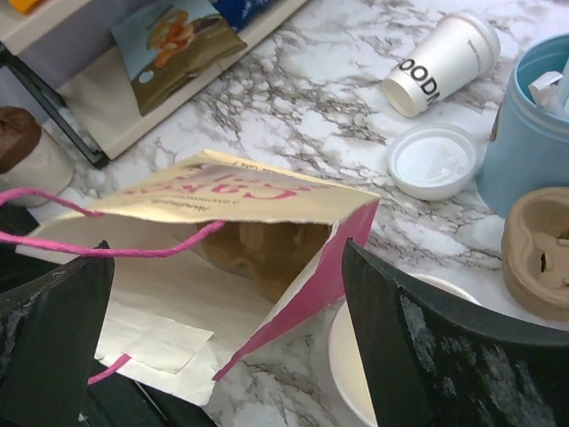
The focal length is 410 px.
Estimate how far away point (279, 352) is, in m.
0.420
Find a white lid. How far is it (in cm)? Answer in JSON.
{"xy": [432, 158], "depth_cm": 45.8}
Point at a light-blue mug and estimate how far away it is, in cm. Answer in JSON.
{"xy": [526, 158], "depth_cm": 34.8}
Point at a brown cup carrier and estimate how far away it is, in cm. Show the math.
Position in the image: (535, 238)
Edge pixels: (535, 191), (535, 313)
Size in the image = 313 - 191 = 122 px
Actual size ≈ 10.3 cm
Distance = focal length * actual size / size in the image = 410 * 10.3 / 122 = 34.6 cm
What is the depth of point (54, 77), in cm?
75.3
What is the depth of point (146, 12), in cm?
74.6
